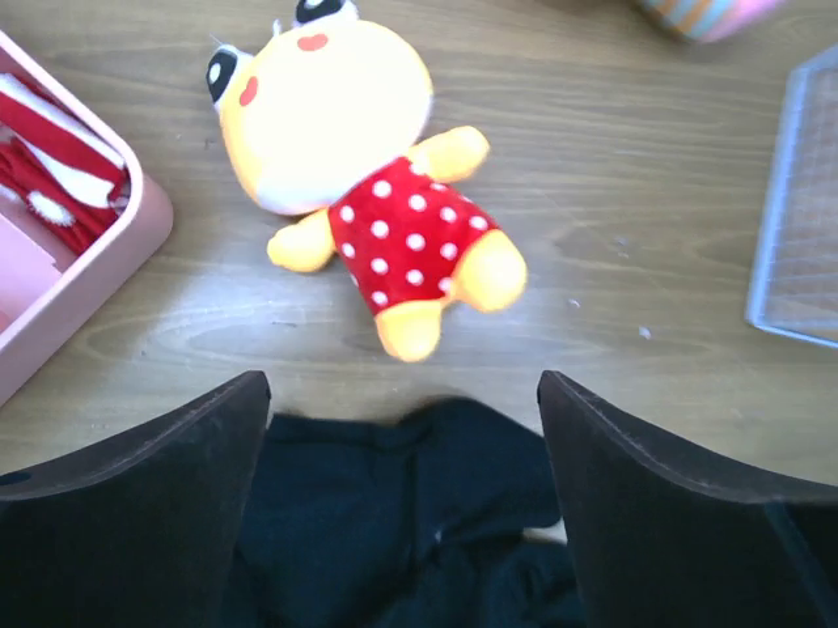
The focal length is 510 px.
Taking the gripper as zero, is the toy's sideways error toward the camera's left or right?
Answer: Left.
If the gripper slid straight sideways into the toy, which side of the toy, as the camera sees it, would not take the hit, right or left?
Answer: Left.
